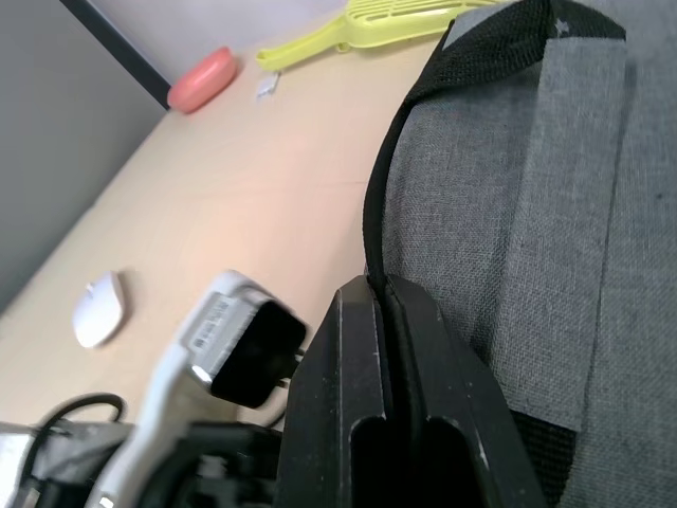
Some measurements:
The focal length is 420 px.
[INFO] the surface at x=172, y=297 depth beyond the surface at x=434, y=160 (cm): 26.2
[INFO] estimated depth of the surface at x=377, y=340 (cm): 6.8
[INFO] point-to-point distance the surface at x=434, y=160–the surface at x=206, y=481 (cm): 12.5
[INFO] the surface at x=295, y=67 observed depth (cm): 59.7
[INFO] the surface at x=592, y=149 observed depth (cm): 10.1
[INFO] lens-to-surface at x=514, y=222 distance (cm): 9.6
[INFO] the surface at x=206, y=481 z distance from camera (cm): 13.4
